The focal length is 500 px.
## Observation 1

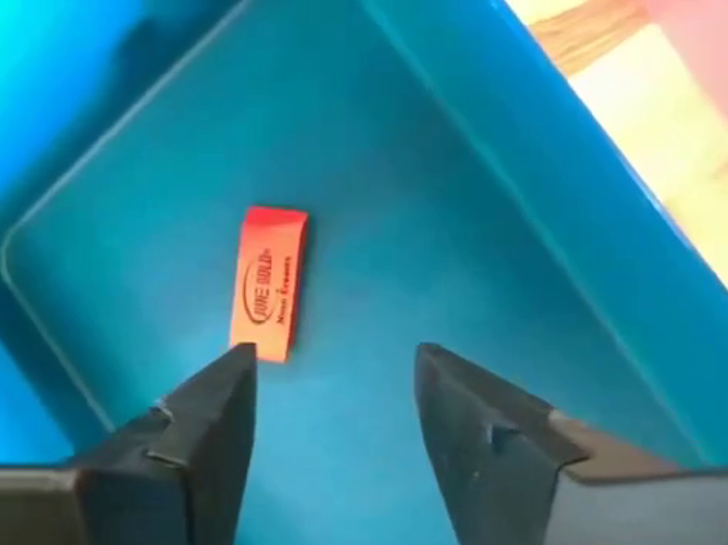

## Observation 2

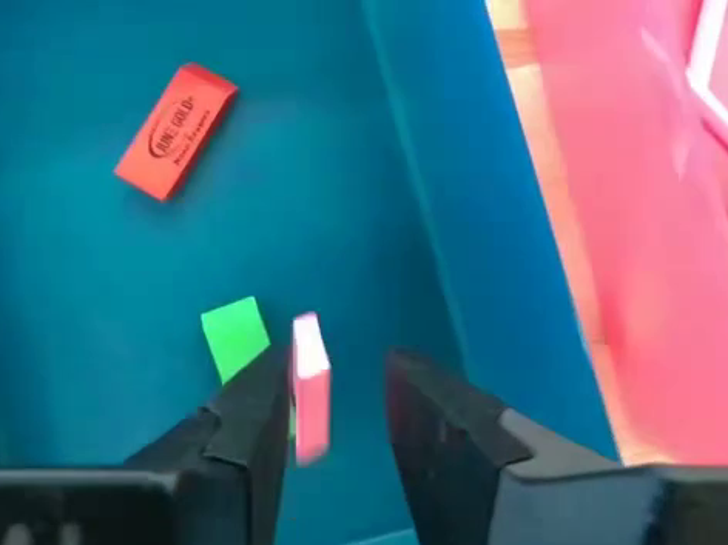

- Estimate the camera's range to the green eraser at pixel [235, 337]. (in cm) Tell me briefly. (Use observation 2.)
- Somewhere near 17.2 cm.
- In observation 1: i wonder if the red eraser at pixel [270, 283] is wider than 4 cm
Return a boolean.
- False
